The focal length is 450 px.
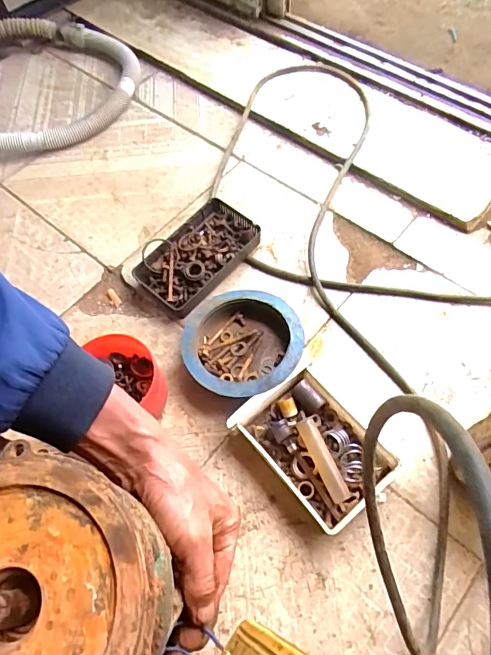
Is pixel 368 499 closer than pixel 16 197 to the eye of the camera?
Yes

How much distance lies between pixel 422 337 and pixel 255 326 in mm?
228

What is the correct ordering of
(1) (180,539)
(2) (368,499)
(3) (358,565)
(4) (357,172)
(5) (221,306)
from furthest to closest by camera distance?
(4) (357,172), (5) (221,306), (3) (358,565), (2) (368,499), (1) (180,539)

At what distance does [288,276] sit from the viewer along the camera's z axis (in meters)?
0.668

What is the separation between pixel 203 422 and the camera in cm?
57.5

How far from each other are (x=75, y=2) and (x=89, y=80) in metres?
0.139

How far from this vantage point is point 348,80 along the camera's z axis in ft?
2.701

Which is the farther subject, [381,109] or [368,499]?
[381,109]

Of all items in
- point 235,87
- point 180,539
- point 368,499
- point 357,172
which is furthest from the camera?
point 235,87

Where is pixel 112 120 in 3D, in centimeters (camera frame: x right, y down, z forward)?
(-23.5, -36.6, 80.3)

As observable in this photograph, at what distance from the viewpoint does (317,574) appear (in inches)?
19.30

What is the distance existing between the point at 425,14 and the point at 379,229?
485mm

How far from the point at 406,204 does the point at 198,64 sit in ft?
1.484

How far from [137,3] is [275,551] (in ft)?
3.141

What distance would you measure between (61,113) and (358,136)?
535mm

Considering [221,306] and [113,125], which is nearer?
[221,306]

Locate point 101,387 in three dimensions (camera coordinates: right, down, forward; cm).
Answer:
(-10.2, 4.2, 32.3)

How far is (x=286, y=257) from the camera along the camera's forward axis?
2.253ft

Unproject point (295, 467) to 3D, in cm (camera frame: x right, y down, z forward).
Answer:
(5.8, 16.2, 52.7)

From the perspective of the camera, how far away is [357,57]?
0.825 metres

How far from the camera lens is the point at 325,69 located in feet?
2.722

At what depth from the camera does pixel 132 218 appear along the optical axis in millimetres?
724

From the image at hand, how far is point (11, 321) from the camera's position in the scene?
29.7cm
